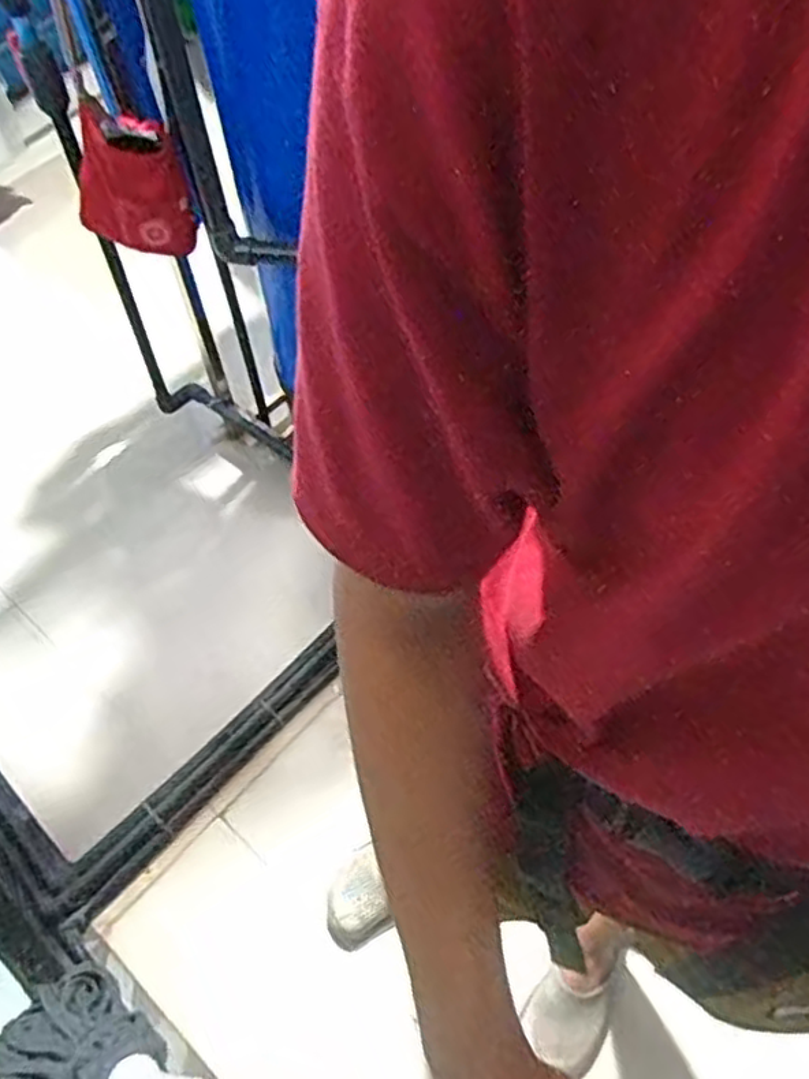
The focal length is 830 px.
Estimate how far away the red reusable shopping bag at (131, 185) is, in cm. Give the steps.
Opposite edges: (82, 94), (186, 256)
Actual size ≈ 28.0 cm
Size in the image = √((186 - 82)² + (256 - 94)²) = 193 px
Depth = focal length · actual size / size in the image = 830 · 28.0 / 193 = 120.4 cm
